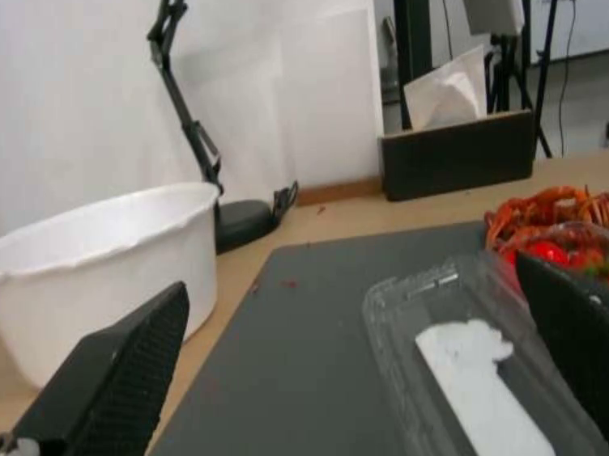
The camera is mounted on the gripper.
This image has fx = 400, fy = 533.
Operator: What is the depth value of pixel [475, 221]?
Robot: In this image, the depth of pixel [475, 221] is roughly 49 centimetres.
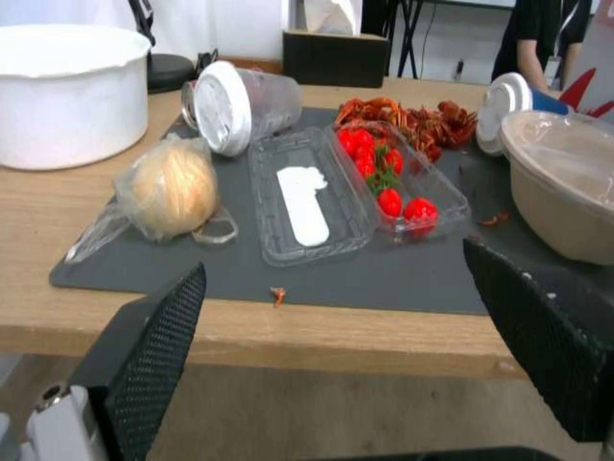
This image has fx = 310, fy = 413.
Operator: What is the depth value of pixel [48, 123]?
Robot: In this image, the depth of pixel [48, 123] is roughly 34 centimetres.
